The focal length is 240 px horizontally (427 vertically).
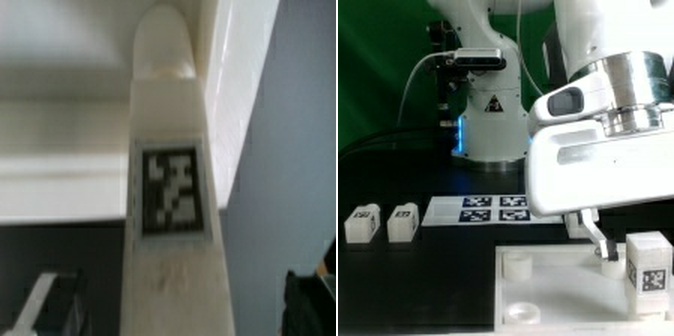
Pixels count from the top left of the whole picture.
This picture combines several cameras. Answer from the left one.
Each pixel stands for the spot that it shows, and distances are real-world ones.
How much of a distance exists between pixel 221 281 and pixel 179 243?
0.014m

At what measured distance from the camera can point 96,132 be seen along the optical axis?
0.434 feet

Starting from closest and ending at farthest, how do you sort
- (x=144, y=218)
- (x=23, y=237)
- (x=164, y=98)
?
(x=144, y=218) < (x=164, y=98) < (x=23, y=237)

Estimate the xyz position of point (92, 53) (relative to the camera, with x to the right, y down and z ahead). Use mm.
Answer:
(-42, -34, 128)

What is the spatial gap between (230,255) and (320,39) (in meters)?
0.138

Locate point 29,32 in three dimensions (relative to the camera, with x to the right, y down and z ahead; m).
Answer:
(-0.071, -0.038, 0.119)

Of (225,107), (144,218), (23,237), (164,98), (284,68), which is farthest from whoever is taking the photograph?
(23,237)

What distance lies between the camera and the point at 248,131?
0.169m

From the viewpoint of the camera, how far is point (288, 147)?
0.595 ft

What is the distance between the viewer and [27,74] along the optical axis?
0.423 feet

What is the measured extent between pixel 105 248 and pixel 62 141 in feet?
0.320

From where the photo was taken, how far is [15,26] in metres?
0.117

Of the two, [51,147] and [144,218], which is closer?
[144,218]

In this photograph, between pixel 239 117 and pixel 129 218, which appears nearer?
pixel 129 218

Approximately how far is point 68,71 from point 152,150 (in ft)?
0.234

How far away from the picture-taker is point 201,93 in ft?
0.325

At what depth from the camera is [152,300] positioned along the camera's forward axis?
0.066 m

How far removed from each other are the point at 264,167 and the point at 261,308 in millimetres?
160

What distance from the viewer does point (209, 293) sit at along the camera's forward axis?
6.7cm

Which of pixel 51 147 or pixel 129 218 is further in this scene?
pixel 51 147

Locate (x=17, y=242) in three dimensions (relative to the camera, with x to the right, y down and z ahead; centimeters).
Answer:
(-12.6, 3.5, 19.5)

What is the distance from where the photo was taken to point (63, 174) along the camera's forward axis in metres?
0.128
